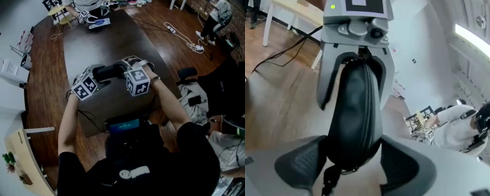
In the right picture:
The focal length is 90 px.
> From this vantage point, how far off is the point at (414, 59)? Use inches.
Approximately 111.2 inches.
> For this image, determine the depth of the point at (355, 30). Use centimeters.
It's about 10.1 centimeters away.
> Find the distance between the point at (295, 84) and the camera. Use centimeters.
Approximately 32.9 centimeters.
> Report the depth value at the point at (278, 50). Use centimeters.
That's 109.7 centimeters.
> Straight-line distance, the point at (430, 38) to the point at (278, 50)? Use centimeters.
My estimate is 388.0 centimeters.
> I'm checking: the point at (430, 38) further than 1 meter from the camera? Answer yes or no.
Yes.
